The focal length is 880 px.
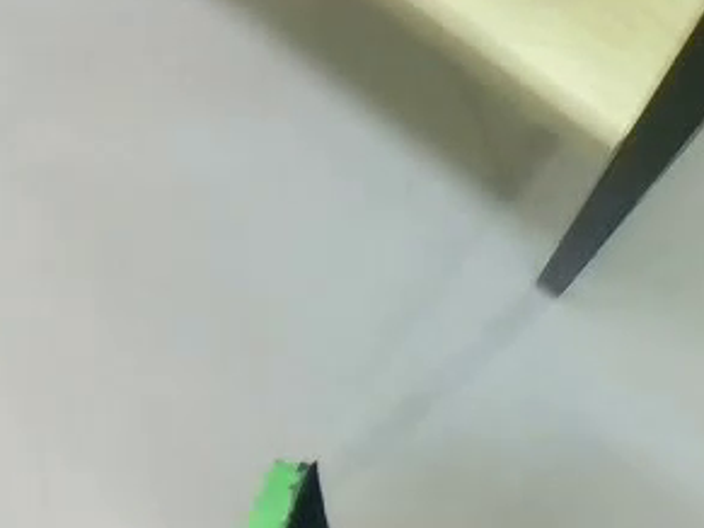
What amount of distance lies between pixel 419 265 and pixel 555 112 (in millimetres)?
166

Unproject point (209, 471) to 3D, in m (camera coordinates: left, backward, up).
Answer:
(0.058, -0.339, -0.081)

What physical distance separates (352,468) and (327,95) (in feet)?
0.496

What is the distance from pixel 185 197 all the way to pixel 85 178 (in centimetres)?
4.7

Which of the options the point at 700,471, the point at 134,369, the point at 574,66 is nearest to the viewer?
the point at 574,66

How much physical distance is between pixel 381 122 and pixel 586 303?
11.2 centimetres

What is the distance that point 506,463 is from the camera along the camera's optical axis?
1.077 ft

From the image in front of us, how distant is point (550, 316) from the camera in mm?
336

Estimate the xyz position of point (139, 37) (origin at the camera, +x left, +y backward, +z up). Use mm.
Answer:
(97, -373, 98)

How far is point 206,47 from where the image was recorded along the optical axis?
36.9 cm

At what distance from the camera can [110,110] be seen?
1.207 ft

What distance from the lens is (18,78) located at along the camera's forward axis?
0.375 m

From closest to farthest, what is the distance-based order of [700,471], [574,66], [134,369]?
[574,66] < [700,471] < [134,369]

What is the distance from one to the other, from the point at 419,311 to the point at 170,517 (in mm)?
130

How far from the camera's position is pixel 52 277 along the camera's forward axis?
0.358 meters

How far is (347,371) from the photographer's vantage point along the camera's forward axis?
0.340m

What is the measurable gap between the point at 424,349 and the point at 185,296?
99mm

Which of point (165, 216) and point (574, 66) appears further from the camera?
point (165, 216)

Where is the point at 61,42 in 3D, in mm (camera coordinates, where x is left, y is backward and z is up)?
(135, -376, 97)

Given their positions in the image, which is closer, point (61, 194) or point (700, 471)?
point (700, 471)

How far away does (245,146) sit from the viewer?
35.9 cm

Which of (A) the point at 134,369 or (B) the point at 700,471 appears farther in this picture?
(A) the point at 134,369

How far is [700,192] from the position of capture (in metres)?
0.339
